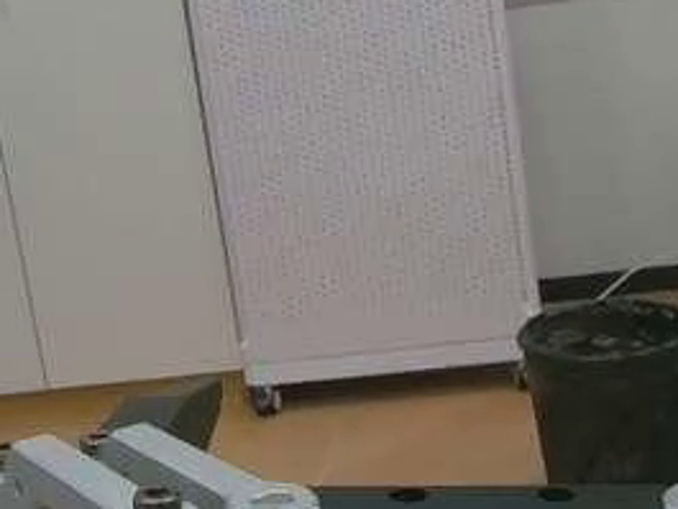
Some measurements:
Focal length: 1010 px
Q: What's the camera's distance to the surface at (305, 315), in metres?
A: The camera is 1.84 m from the surface at (305, 315).
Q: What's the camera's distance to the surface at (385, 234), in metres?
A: The camera is 1.78 m from the surface at (385, 234).
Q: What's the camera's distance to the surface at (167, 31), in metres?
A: The camera is 1.79 m from the surface at (167, 31).
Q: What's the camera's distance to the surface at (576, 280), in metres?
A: The camera is 2.29 m from the surface at (576, 280).
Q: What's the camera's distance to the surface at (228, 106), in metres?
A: The camera is 1.77 m from the surface at (228, 106).
